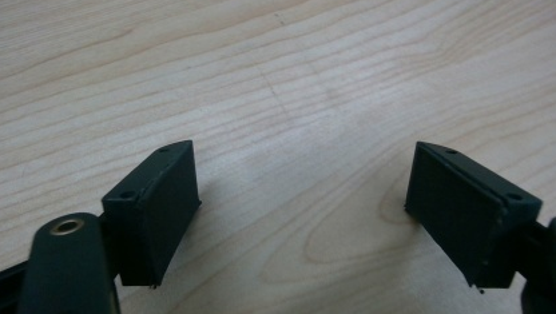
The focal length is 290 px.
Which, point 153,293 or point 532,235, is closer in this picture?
point 532,235

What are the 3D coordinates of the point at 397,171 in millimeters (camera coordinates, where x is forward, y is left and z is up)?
(108, -45, -6)

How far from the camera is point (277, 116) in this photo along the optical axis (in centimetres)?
11.9

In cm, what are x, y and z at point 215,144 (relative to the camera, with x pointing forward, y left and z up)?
(11.4, 2.4, 0.5)

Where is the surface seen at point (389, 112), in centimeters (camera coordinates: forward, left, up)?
(12.0, -4.6, 1.8)

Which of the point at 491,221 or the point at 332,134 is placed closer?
the point at 491,221

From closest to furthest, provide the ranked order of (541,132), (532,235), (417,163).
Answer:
(532,235)
(417,163)
(541,132)

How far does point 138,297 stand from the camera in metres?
0.089

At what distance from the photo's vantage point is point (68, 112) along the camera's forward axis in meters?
0.120

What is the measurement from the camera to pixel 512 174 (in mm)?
107

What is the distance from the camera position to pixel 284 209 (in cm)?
10.2

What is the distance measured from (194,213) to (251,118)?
0.045 meters

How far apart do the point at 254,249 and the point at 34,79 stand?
12.4cm

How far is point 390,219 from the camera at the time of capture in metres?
0.100

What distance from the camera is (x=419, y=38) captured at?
139 mm

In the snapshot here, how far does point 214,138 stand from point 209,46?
2.00 inches

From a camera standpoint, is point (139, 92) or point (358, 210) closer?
point (358, 210)

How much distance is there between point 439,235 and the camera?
0.077 m

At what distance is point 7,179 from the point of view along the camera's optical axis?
106mm

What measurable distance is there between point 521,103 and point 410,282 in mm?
93

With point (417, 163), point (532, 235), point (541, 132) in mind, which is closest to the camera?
point (532, 235)

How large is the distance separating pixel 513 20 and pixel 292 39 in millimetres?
113

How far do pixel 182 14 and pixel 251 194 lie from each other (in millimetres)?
104
